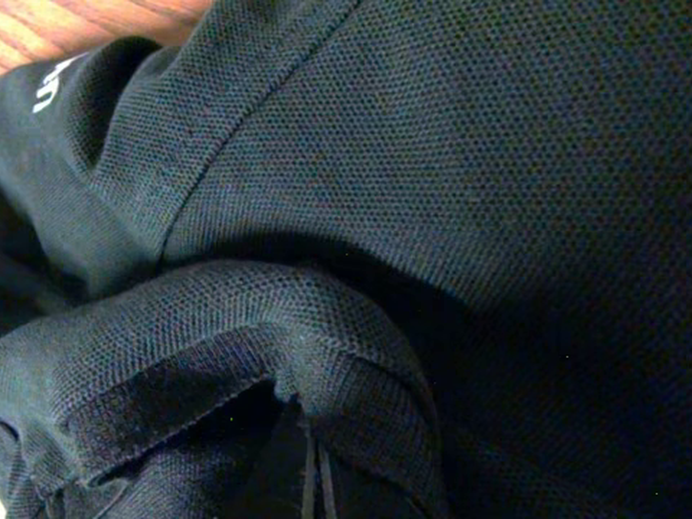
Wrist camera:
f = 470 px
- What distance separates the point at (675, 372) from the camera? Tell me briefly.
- Depth: 2.9in.
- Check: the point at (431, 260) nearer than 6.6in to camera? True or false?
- True.
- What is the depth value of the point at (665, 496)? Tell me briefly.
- 3.2in from the camera.
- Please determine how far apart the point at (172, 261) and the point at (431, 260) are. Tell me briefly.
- 2.2in
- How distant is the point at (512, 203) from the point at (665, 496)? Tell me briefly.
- approx 2.3in
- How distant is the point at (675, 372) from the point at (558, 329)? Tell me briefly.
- Best guess: 0.7in.
